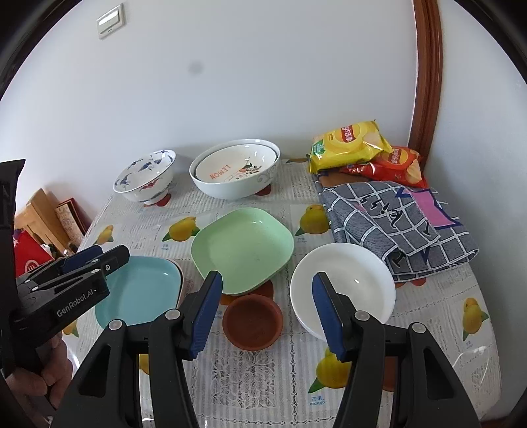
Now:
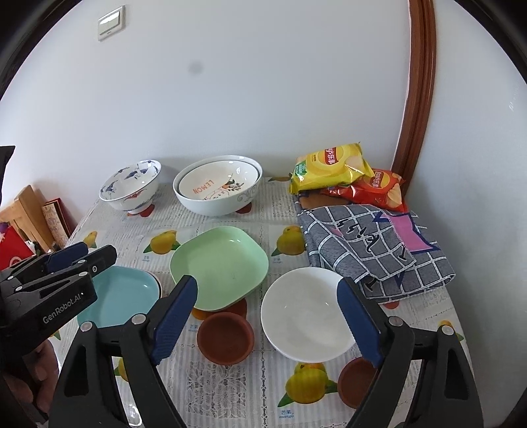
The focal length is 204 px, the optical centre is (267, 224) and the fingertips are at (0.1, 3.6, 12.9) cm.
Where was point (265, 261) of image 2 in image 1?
[290, 240]
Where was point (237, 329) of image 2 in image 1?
[265, 312]
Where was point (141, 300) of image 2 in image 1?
[162, 288]
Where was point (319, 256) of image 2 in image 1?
[345, 233]
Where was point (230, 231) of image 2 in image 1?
[251, 213]
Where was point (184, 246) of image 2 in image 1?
[204, 230]
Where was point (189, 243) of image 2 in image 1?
[210, 228]
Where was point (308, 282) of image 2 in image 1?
[336, 259]
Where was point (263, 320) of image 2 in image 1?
[293, 301]
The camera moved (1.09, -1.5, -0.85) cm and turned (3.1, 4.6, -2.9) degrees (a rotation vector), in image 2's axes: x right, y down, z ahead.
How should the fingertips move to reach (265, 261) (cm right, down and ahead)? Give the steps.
In image 1: (290, 240)
Lens distortion: small
With the camera's turn undone = (290, 240) rotated by (-3.1, -4.6, 2.9) degrees = (272, 252)
Disparity in y = 252 − 261 = -9 px, too small to triangulate
Estimated depth ≈ 30.6 cm
Right of the camera = (x − centre x) × depth ÷ focal length = (265 − 267) × 30.6 ÷ 204 = -0.3 cm
Down from the camera = (y − centre y) × depth ÷ focal length = (261 − 224) × 30.6 ÷ 204 = 5.5 cm
Offset = (right, down, depth) − fingertips = (-0.3, 5.5, 30.6) − (0.1, 3.6, 12.9) = (-0.4, 1.9, 17.7) cm
Between the fingers? no
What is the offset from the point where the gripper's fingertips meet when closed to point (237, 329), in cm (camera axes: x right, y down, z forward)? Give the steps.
In image 1: (265, 312)
Lens distortion: too large to triangulate
Estimated depth ≈ 23.1 cm
Right of the camera ≈ -3.7 cm
Down from the camera ≈ 13.3 cm
Offset = (right, down, depth) − fingertips = (-3.7, 13.3, 23.1) − (0.1, 3.6, 12.9) = (-3.8, 9.7, 10.2) cm
Between the fingers? no
